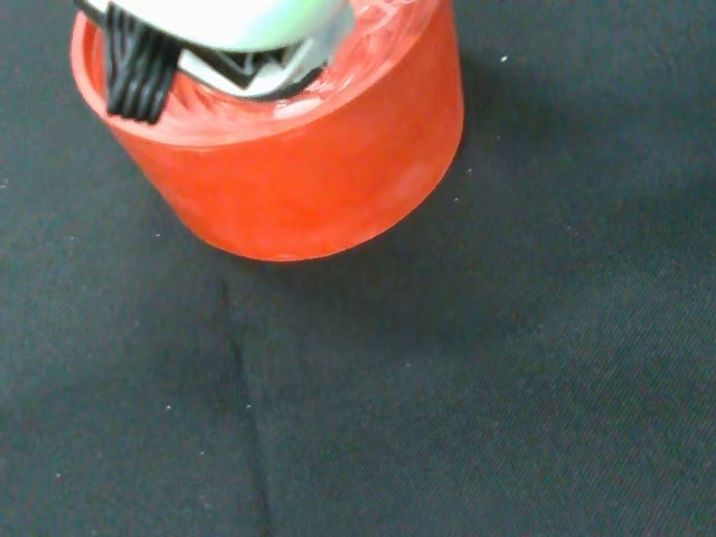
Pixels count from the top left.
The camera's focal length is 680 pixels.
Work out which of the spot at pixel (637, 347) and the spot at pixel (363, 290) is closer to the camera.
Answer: spot at pixel (637, 347)
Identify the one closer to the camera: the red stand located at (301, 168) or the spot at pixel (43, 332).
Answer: red stand located at (301, 168)
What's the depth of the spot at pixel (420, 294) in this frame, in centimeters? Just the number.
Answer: 16.3
